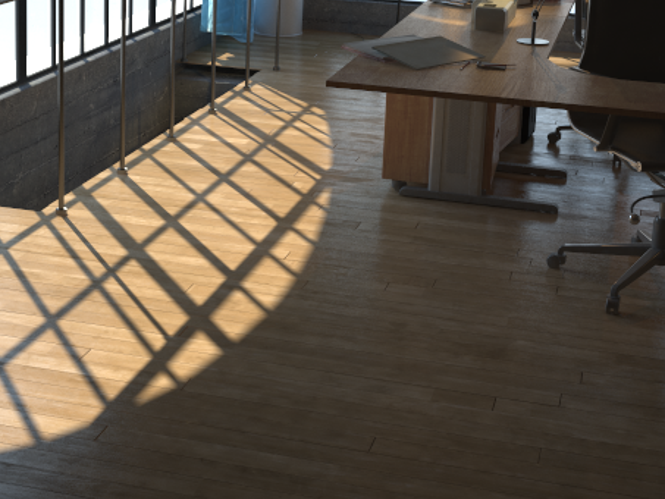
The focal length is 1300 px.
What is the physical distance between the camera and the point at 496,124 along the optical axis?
16.4ft

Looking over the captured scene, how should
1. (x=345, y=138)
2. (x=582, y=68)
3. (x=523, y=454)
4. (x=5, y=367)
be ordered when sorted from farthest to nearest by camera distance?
(x=345, y=138) → (x=582, y=68) → (x=5, y=367) → (x=523, y=454)

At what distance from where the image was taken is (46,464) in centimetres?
298

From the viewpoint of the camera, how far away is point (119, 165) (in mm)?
5127

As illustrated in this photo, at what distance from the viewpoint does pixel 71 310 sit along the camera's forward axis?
3812 mm

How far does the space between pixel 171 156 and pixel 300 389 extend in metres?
2.21

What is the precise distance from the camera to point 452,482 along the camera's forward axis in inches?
118

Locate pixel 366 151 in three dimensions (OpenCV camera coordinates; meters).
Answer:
(0.15, -0.42, 5.60)

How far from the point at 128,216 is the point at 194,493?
1903mm

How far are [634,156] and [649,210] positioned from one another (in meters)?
1.17

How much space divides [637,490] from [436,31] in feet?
6.01

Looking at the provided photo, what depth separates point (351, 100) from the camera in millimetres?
6515

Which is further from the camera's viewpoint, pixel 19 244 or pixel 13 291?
pixel 19 244

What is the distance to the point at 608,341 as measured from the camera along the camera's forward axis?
3.79 meters

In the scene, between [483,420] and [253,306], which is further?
[253,306]

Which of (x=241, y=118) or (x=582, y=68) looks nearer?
(x=582, y=68)

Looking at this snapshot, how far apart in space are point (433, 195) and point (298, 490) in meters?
2.22

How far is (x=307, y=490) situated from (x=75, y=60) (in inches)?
144

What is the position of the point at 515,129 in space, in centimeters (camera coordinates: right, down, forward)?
(81, -53, 572)

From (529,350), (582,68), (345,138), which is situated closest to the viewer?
(529,350)

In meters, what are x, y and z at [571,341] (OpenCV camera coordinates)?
(0.68, 0.26, 3.77)

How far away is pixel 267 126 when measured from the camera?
5.93 metres

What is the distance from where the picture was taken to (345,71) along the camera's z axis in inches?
142
